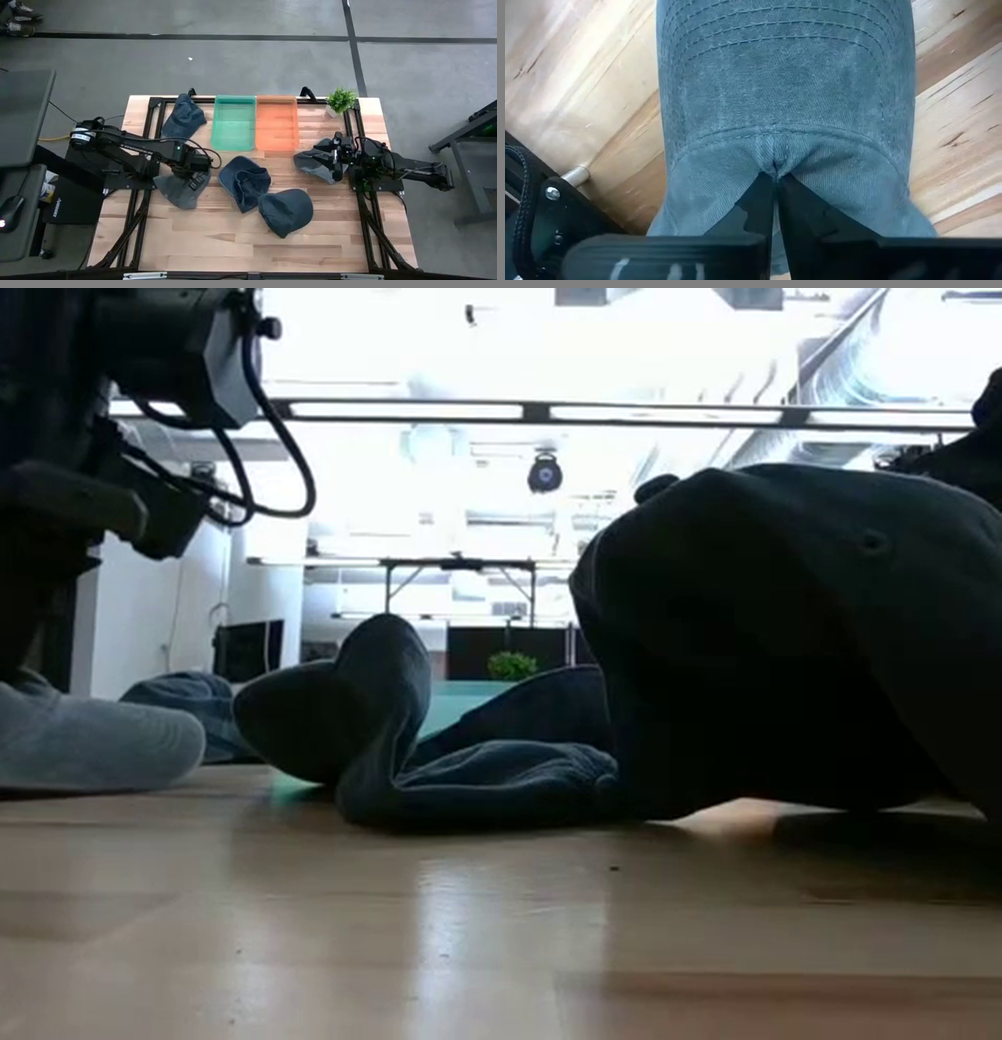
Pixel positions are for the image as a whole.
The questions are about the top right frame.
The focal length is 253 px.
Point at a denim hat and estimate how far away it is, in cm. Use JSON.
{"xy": [785, 101], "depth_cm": 10.5}
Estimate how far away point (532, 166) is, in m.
0.165
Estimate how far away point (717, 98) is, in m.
0.110
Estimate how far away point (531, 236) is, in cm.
16.6
